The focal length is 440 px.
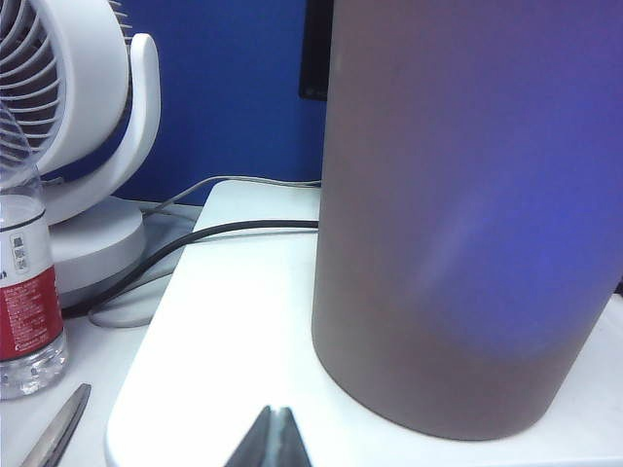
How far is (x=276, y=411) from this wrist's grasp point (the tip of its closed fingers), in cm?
16.4

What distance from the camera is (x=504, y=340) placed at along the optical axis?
0.698ft

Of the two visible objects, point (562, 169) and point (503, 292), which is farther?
point (503, 292)

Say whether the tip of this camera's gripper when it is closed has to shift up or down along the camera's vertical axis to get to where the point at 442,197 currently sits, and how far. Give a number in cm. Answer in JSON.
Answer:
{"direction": "up", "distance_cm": 5.3}

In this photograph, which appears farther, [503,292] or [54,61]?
[54,61]

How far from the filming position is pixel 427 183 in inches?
7.36

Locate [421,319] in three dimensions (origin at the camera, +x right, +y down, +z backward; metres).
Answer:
(0.049, 0.042, -0.216)

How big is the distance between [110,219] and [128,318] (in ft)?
0.370

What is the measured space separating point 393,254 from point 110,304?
1.020 feet

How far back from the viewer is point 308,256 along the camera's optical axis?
16.48 inches

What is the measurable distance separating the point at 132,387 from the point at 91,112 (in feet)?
0.721

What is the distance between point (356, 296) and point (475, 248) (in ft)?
0.224

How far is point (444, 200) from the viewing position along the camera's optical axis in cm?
18.7

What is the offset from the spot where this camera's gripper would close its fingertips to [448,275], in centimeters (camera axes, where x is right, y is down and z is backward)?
(6.8, -1.9, -10.6)

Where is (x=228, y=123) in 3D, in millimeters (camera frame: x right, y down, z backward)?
(-125, -152, -602)

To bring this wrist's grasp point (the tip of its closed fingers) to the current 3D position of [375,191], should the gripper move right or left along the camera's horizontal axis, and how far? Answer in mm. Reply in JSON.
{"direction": "right", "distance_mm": 35}

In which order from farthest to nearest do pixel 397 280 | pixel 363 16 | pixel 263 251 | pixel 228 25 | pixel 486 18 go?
1. pixel 228 25
2. pixel 263 251
3. pixel 397 280
4. pixel 363 16
5. pixel 486 18

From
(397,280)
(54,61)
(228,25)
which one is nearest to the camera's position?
(397,280)

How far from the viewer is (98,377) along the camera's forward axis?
0.326 m

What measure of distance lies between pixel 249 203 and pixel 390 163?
356mm

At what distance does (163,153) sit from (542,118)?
21.60 inches

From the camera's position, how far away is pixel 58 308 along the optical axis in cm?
31.6

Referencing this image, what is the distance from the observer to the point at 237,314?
322 millimetres

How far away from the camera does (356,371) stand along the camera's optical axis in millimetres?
251

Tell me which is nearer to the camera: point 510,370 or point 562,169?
point 562,169

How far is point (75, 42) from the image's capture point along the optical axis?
31.4cm

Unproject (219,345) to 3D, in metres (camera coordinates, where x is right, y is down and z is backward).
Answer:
(-0.066, 0.073, -0.289)
